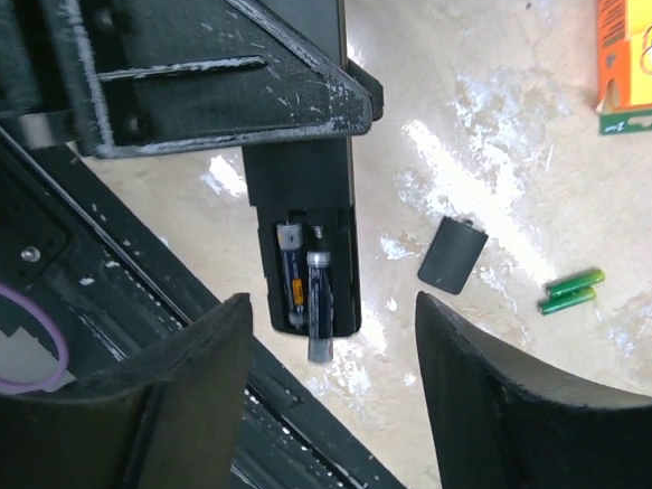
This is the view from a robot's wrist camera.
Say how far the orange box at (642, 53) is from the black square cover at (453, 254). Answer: ~18 cm
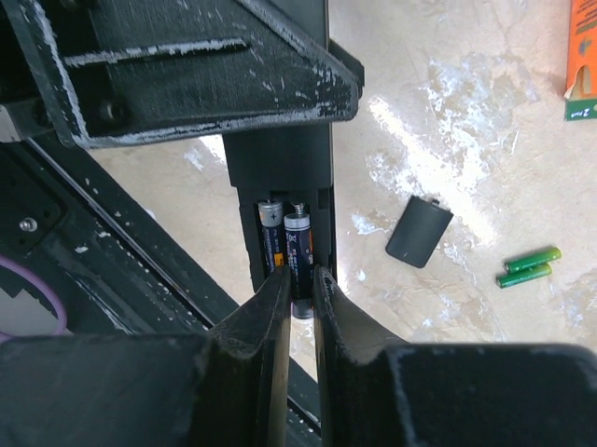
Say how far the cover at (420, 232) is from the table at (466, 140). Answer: ~8 cm
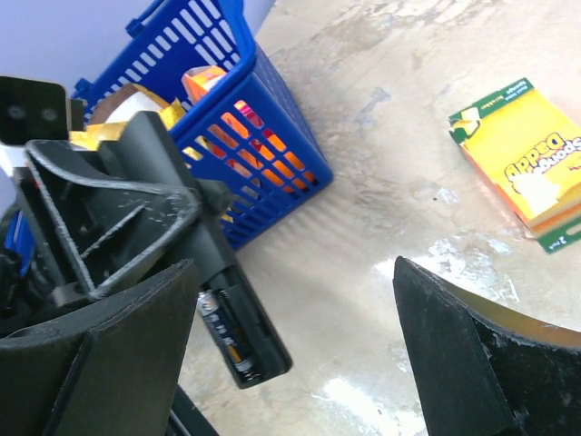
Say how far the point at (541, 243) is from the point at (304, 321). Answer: ~24 cm
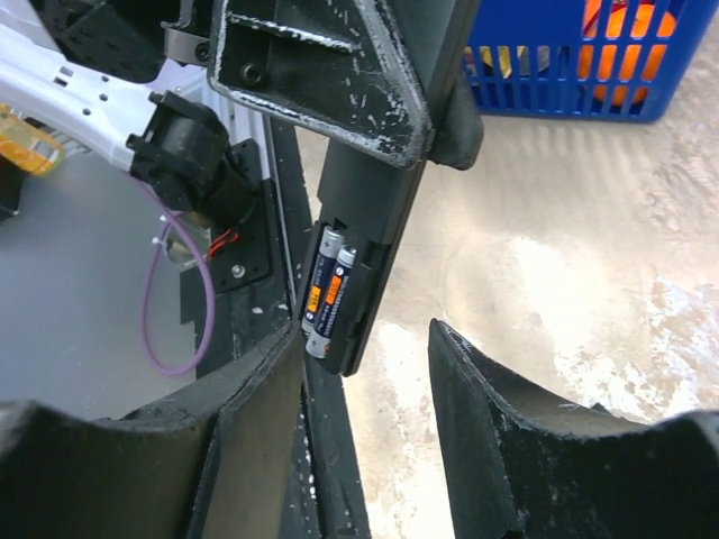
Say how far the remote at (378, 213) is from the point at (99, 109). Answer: ~34 cm
